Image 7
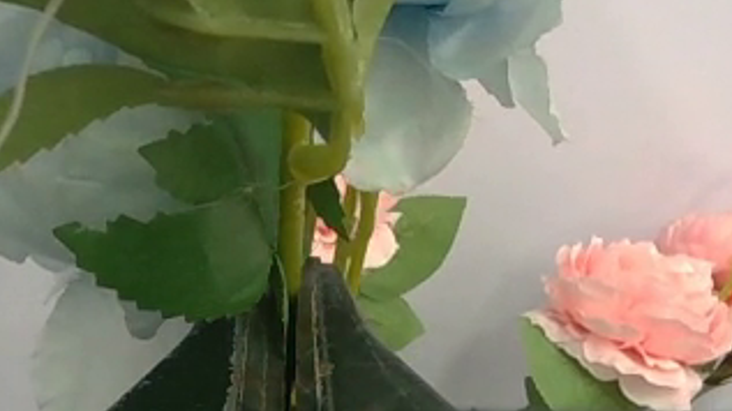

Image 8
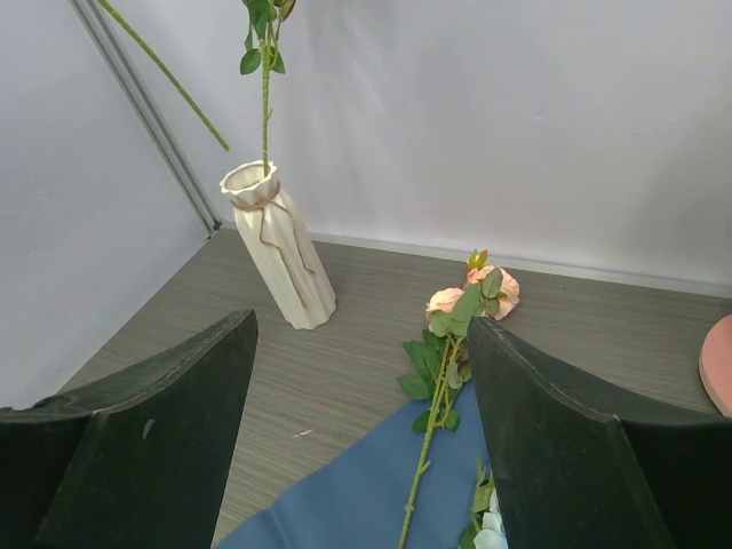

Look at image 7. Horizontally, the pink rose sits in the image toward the right.
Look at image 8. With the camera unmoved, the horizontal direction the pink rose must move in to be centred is left.
